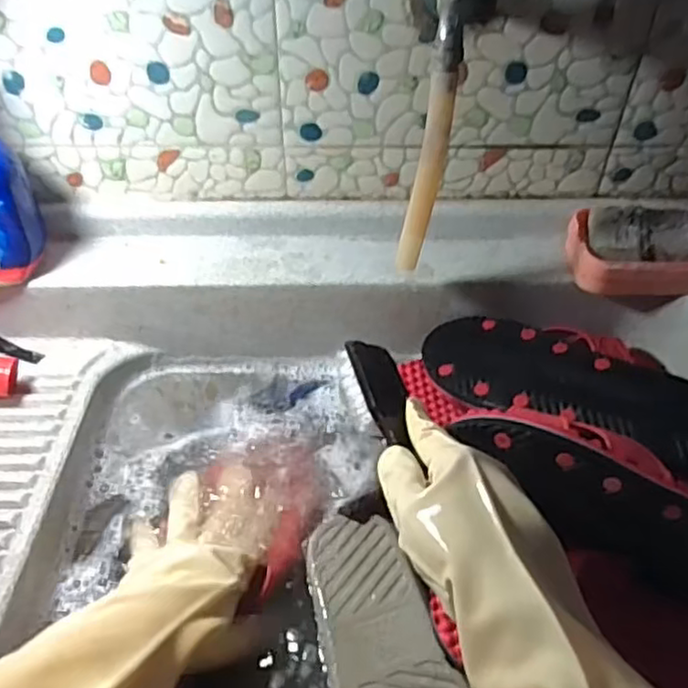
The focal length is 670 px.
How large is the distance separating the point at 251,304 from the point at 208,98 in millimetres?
183

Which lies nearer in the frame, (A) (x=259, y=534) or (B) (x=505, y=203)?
(A) (x=259, y=534)

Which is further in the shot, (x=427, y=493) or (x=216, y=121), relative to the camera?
(x=216, y=121)

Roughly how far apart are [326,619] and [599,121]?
1.549 ft

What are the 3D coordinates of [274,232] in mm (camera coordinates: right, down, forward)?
(-67, -107, 647)

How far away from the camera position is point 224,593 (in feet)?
1.56

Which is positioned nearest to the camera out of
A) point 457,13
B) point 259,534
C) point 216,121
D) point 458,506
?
point 458,506

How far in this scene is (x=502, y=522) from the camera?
0.35m

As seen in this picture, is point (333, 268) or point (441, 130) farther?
point (333, 268)

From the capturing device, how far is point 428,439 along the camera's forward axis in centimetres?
42.7

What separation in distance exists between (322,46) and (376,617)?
0.44 meters

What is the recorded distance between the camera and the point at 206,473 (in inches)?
22.58

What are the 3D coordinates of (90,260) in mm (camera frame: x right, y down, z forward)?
(-236, -77, 625)

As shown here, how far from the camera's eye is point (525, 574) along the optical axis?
33.1 cm

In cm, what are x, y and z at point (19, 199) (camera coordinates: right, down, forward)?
(-27.5, -12.2, 56.7)

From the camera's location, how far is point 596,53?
54.4 centimetres

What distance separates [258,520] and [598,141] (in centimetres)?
44.4

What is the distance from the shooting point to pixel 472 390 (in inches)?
21.81

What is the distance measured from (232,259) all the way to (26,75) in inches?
8.89

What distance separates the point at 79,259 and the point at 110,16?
21.4 centimetres

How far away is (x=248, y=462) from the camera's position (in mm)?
575

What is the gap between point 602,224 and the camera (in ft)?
1.97

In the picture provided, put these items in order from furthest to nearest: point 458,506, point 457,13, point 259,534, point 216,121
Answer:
point 216,121, point 259,534, point 457,13, point 458,506
